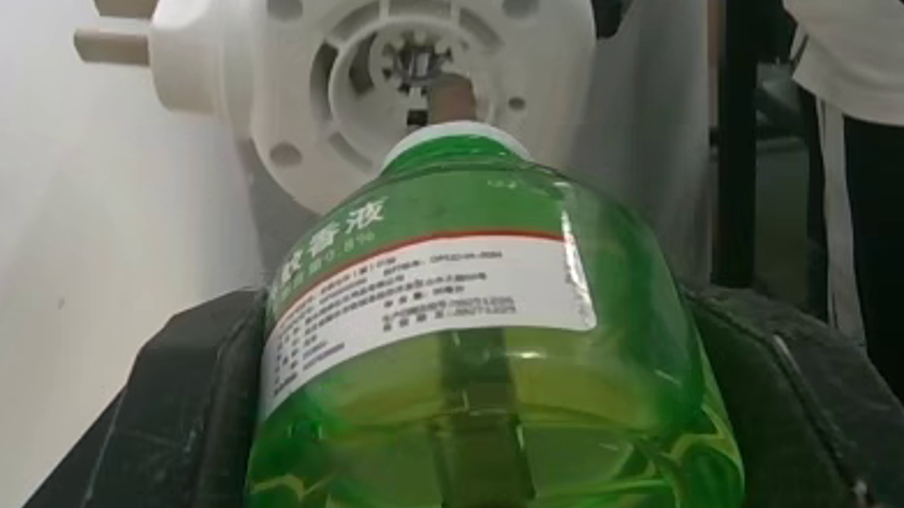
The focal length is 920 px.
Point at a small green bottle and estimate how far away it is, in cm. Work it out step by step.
Location: (495, 456)
Edges: (265, 359), (724, 415)
Span in the image = √((724 - 265)² + (415 - 359)²) = 462 px
Actual span ≈ 3.7 cm
Depth = focal length × actual span / span in the image = 920 × 3.7 / 462 = 7.4 cm
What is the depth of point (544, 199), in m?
0.080
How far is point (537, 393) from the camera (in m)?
0.068
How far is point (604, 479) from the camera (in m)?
0.072
